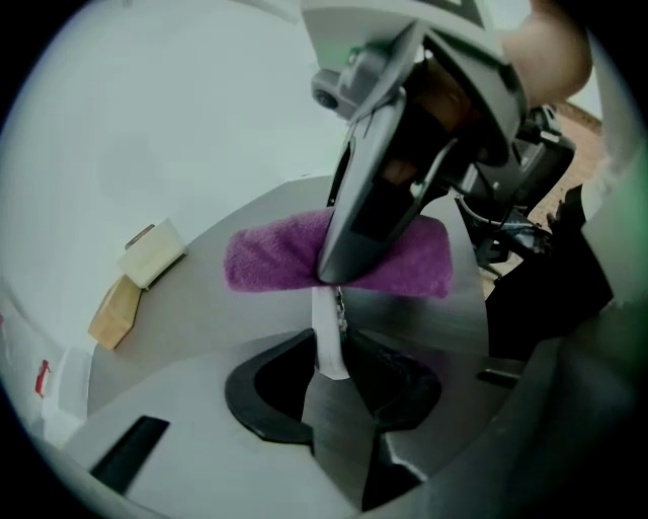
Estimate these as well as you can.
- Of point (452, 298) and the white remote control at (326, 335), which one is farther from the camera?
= point (452, 298)
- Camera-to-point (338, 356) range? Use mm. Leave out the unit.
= 76
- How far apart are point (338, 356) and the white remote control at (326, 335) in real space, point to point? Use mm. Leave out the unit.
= 14
